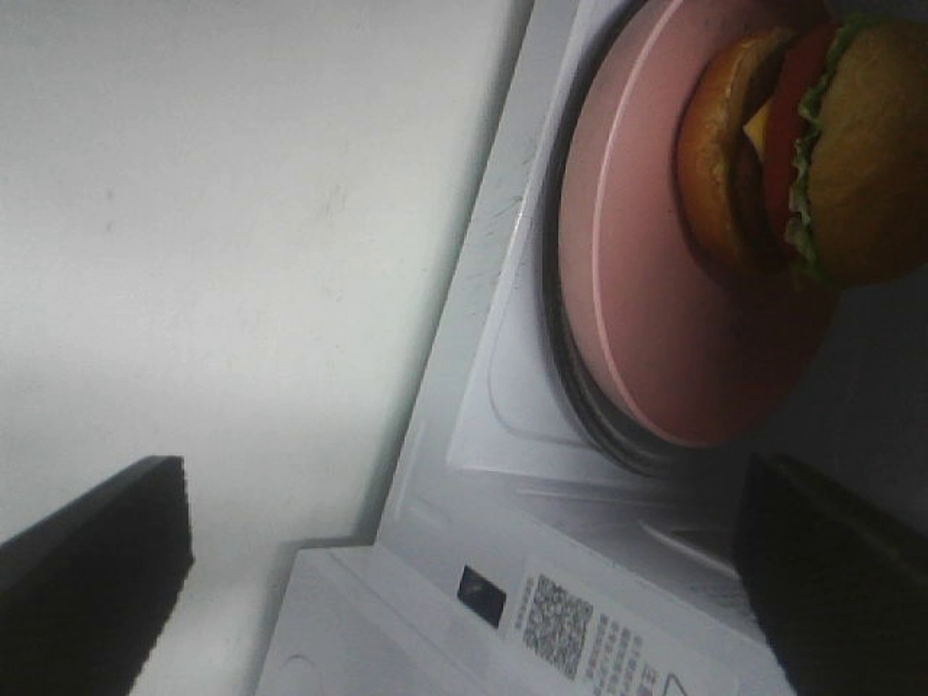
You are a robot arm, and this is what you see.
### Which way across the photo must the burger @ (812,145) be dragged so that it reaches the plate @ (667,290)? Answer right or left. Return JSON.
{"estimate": "left"}

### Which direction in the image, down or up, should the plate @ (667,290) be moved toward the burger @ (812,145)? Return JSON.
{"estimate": "up"}

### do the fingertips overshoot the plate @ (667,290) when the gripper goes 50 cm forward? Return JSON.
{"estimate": true}

